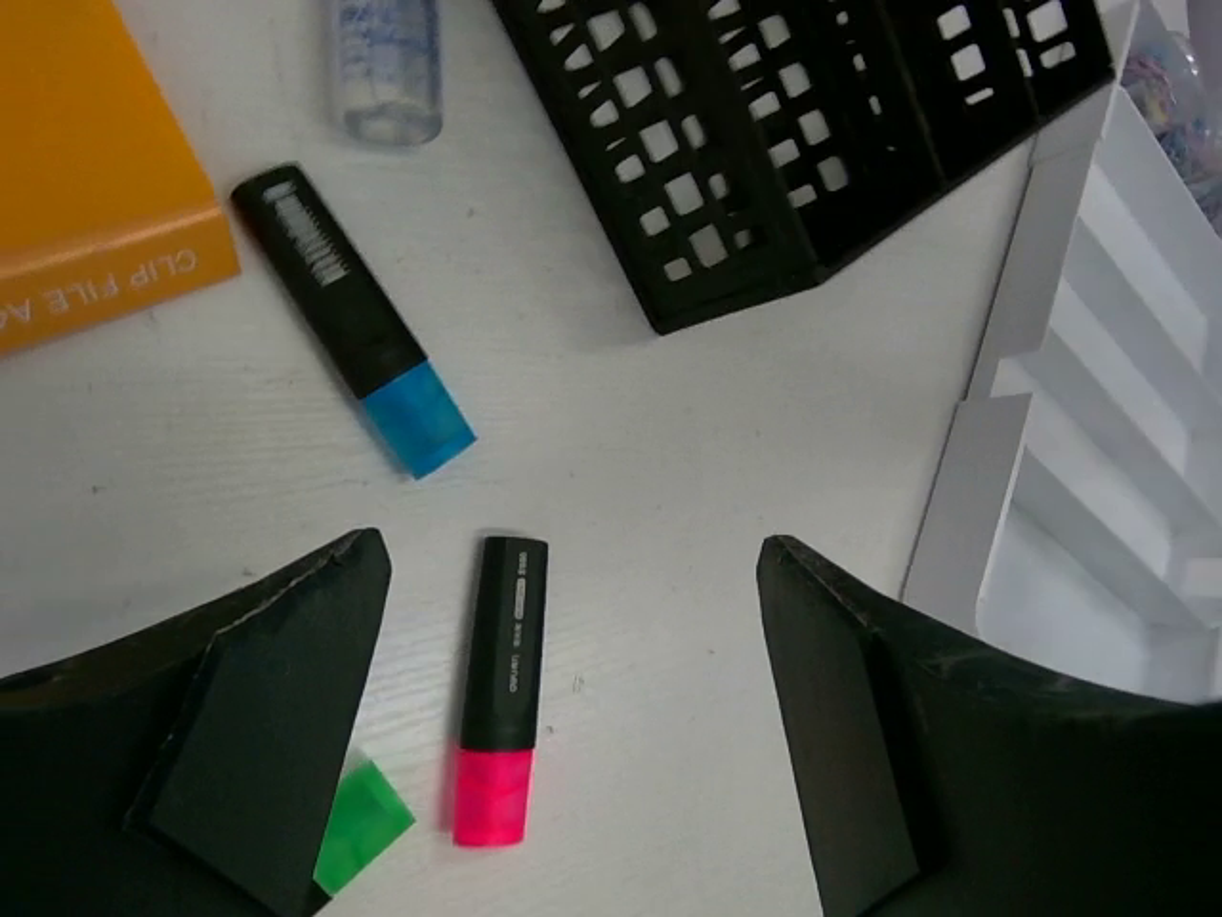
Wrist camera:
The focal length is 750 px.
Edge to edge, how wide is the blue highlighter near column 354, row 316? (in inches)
~1.0 inches
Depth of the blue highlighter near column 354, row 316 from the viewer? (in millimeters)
~235 millimeters
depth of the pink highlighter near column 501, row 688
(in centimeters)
~25.5 centimeters
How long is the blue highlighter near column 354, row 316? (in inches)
~4.1 inches
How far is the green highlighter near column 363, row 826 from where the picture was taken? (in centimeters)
~23.0 centimeters
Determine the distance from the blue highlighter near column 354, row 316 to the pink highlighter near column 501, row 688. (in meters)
~0.132 meters
